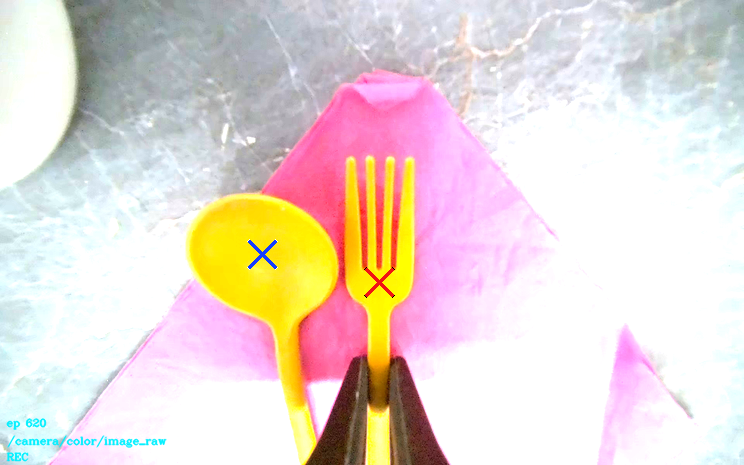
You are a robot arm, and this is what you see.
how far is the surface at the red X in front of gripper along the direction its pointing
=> 6 mm
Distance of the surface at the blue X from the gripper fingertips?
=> 57 mm
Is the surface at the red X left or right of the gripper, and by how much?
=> 2 mm to the right
